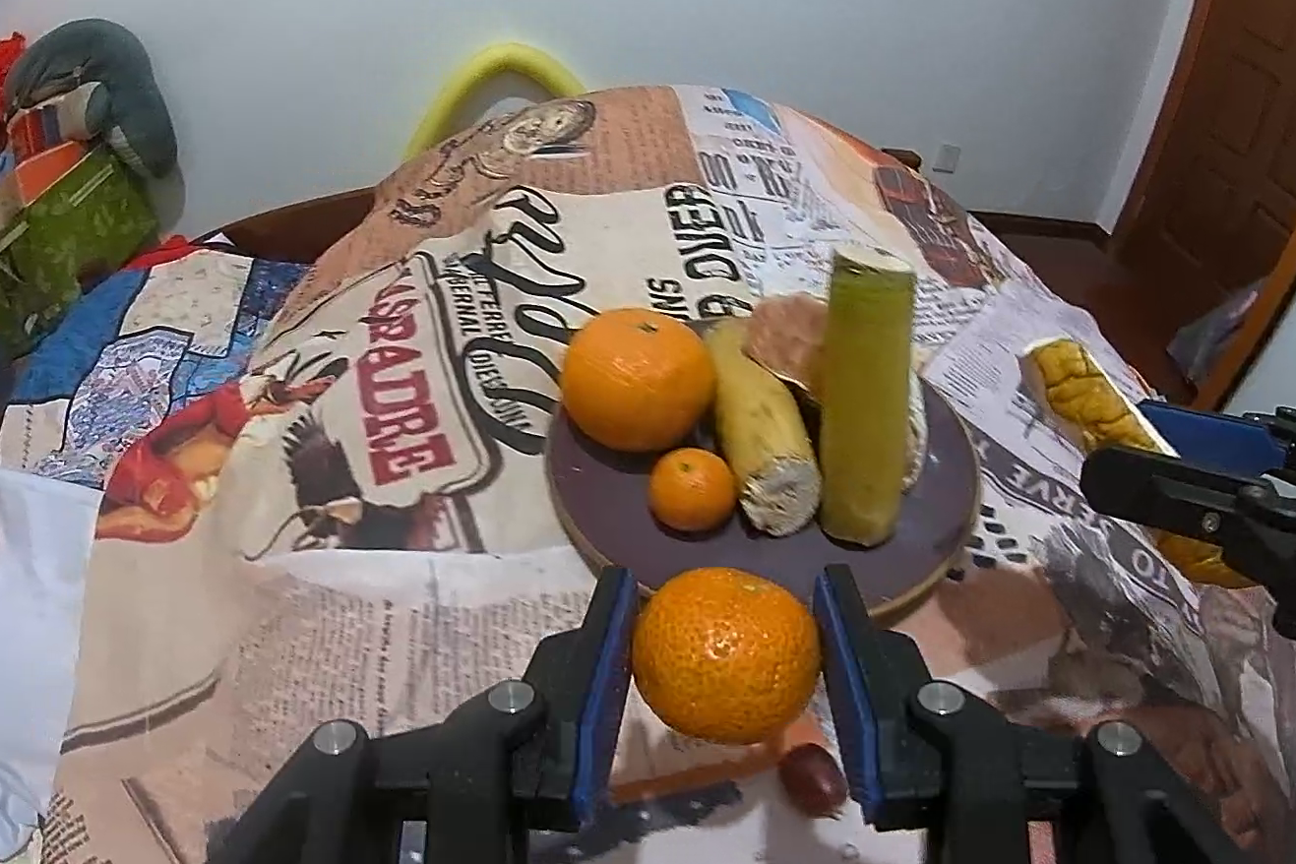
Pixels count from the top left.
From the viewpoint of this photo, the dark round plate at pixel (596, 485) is 251 mm away.
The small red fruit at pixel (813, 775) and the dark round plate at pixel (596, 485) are 145 mm apart.
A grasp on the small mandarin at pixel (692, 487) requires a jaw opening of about 35 mm.
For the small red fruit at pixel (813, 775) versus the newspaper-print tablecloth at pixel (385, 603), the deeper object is the newspaper-print tablecloth.
